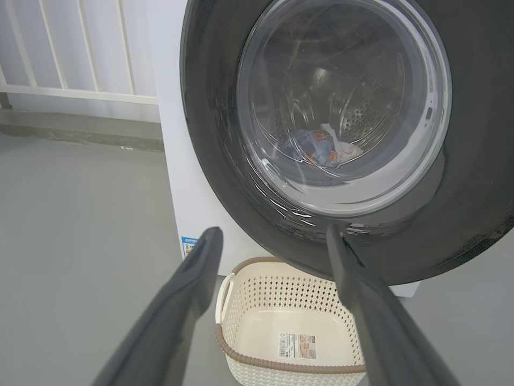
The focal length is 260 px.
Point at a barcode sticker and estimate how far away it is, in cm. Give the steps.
Position in the image: (296, 344)
Endpoints: (278, 344), (315, 347)
Apparent span = √((315 - 278)² + (347 - 344)²) = 37 px
Physical span ≈ 7.5 cm
Depth = focal length · physical span / apparent span = 260 · 7.5 / 37 = 52.7 cm
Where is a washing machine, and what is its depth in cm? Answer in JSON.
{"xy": [281, 87], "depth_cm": 46.2}
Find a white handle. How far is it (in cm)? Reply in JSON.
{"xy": [227, 282], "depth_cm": 47.4}
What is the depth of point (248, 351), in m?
0.508
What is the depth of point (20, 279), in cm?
59.6
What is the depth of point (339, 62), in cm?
44.1
